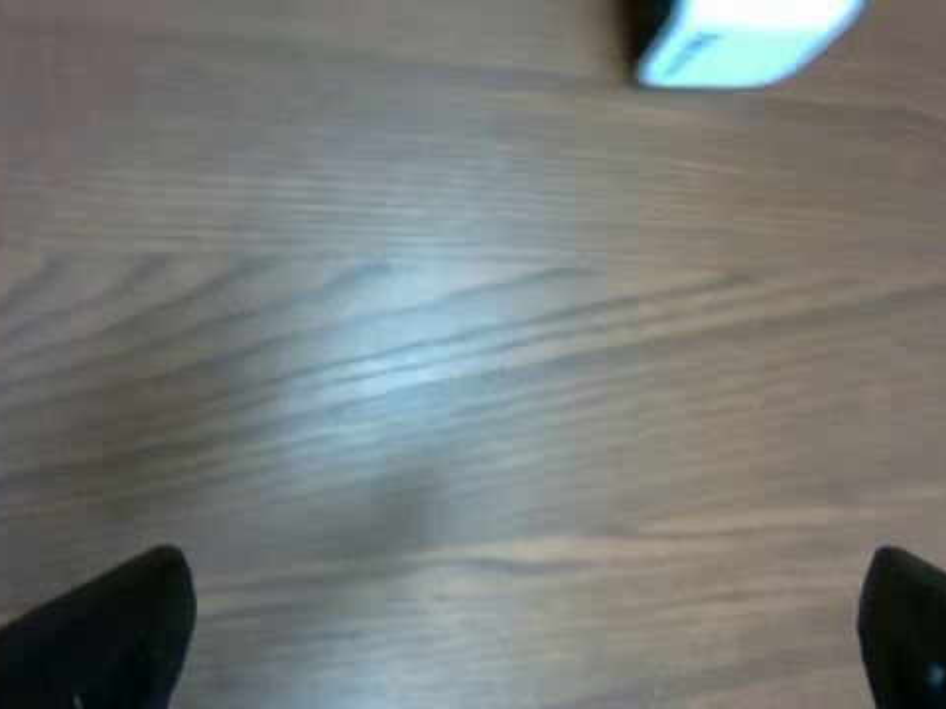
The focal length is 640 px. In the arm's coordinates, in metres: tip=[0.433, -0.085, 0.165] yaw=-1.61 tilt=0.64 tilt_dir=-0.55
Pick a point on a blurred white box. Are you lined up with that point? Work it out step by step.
Blurred white box: at (740, 42)
Going straight down, the gripper lands at: (367, 475)
Gap right in the image: about 0.149 m
Gap up in the image: about 0.188 m
Image right, in the arm's axes = (cos(yaw), sin(yaw)) = (cos(-1.61), sin(-1.61)) = (-0.039, -0.999)
Image up, in the arm's axes = (-sin(yaw), cos(yaw)) = (0.999, -0.039)
Move = gap right * image right + gap up * image up = 0.149 * (-0.039, -0.999) + 0.188 * (0.999, -0.039) = (0.182, -0.156) m
Goal = tip + move = (0.433, -0.085) + (0.182, -0.156) = (0.615, -0.241) m
Length of the move = sqrt(0.182^2 + (-0.156)^2) = 0.240 m
Lined up (within 0.02 m)? 0.240 >= 0.02, so no
